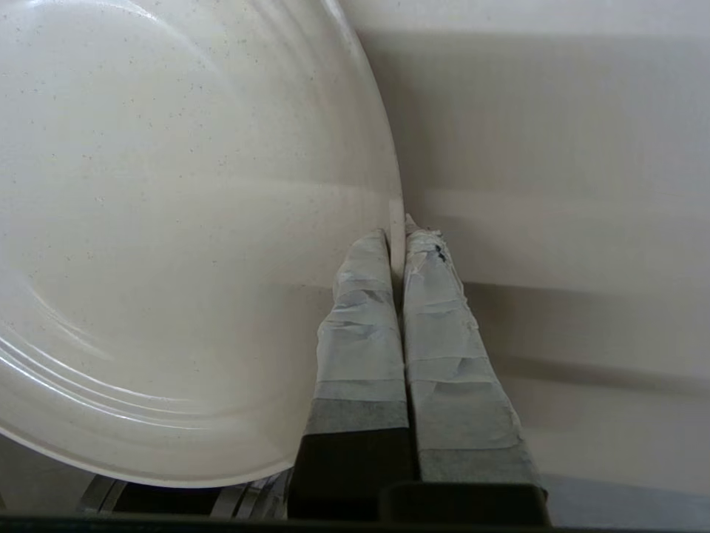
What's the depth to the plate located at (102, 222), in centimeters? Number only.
17.6
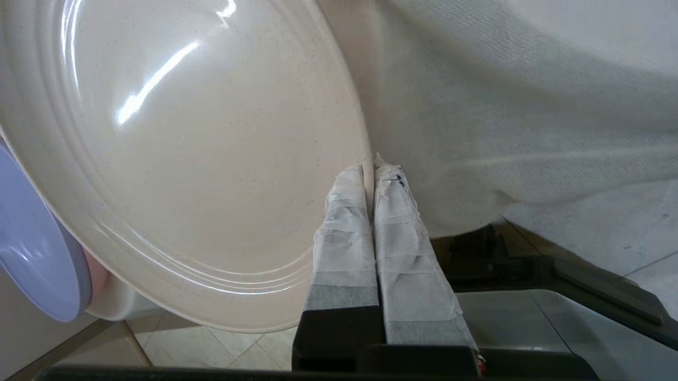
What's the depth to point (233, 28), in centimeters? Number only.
13.9
